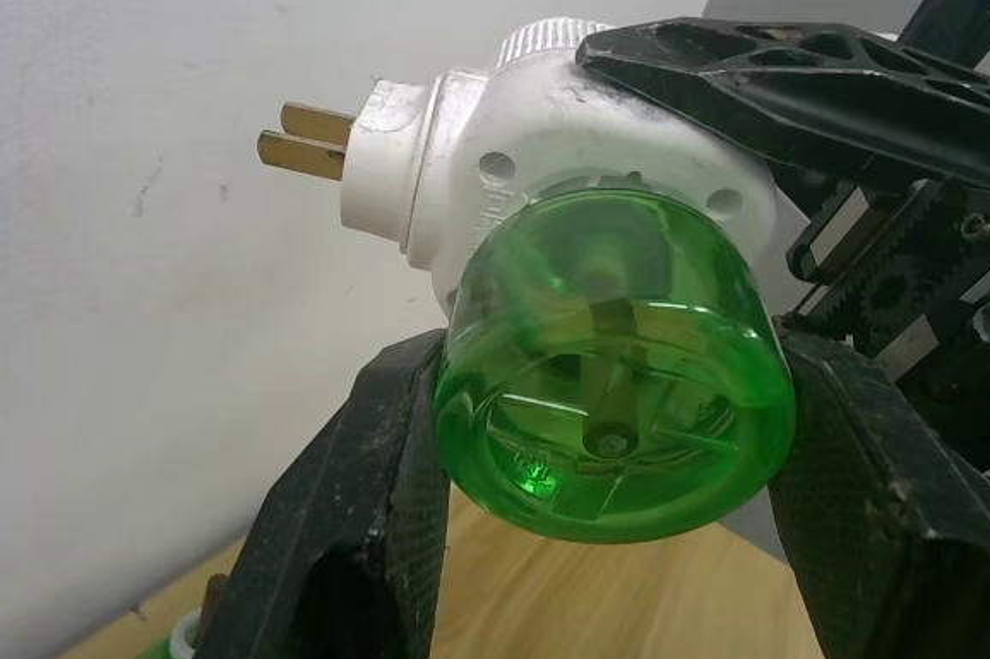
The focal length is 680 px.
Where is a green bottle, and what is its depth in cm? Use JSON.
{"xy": [614, 403], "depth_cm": 7.6}
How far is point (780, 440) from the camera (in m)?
0.077
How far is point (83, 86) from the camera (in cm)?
17.4
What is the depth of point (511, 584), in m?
0.341
